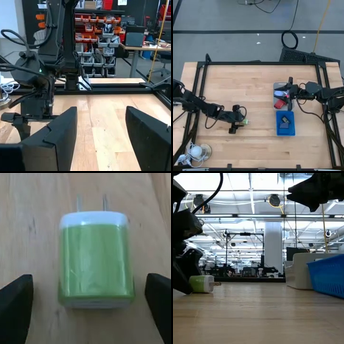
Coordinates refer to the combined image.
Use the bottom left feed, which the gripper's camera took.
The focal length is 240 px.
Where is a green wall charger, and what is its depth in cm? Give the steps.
Location: (95, 258)
Opposite edges: (60, 258), (129, 258)
Size in pixels = 129 - 60 = 69 px
Actual size ≈ 2.6 cm
Distance = focal length × actual size / size in pixels = 240 × 2.6 / 69 = 9.0 cm
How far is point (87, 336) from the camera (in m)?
0.103
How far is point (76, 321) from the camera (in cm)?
10.6
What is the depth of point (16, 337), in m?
0.082
